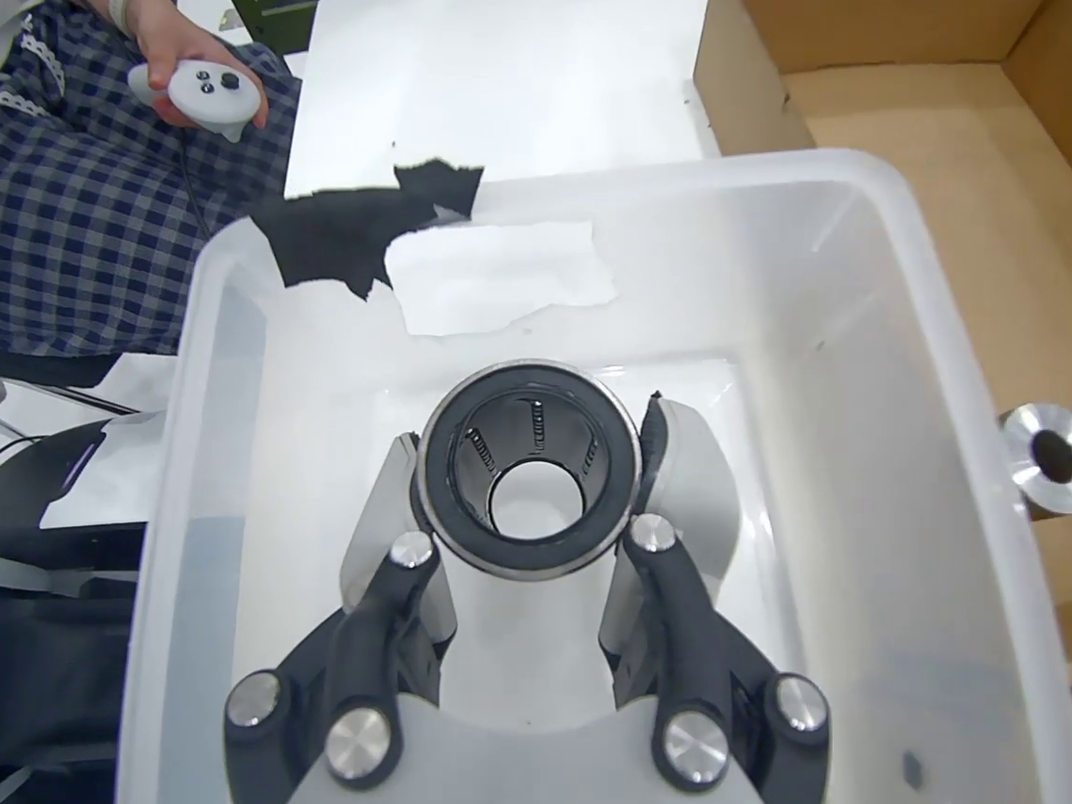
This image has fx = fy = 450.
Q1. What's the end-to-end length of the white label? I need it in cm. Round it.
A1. roughly 7 cm

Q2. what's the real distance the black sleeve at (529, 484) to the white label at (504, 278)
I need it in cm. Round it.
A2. roughly 9 cm

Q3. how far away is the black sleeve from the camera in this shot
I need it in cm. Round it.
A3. roughly 20 cm

